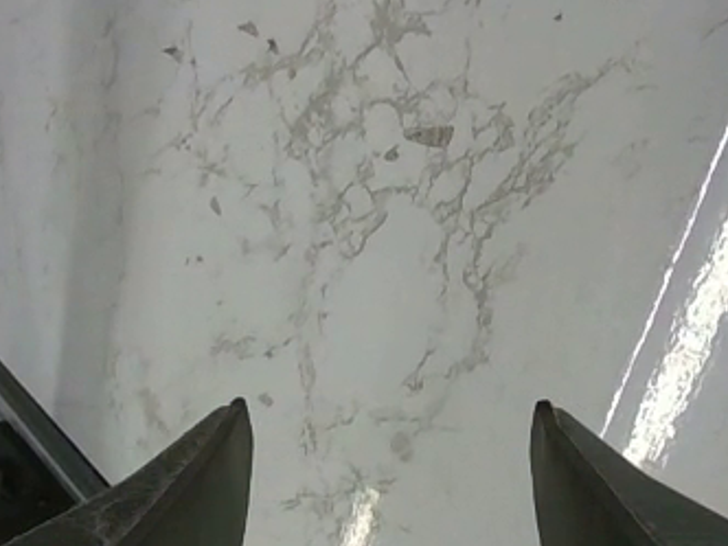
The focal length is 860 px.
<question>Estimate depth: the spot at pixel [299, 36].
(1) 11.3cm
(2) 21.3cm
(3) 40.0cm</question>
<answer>3</answer>
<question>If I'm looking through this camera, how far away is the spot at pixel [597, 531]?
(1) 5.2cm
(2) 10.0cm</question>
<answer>2</answer>
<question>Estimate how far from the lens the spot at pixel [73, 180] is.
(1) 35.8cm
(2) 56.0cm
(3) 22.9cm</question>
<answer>2</answer>
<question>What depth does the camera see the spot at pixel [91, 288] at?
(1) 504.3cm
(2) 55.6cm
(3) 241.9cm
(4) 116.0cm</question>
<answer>2</answer>
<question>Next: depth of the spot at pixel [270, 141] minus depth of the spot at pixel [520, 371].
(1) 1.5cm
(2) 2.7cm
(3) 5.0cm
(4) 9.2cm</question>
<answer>4</answer>
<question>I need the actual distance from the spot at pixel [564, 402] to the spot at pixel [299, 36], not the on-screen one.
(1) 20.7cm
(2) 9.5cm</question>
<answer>1</answer>
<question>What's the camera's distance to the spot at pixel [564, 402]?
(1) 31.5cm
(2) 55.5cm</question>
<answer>1</answer>
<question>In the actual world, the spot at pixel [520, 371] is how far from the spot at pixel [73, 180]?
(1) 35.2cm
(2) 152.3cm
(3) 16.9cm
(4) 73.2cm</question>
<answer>1</answer>
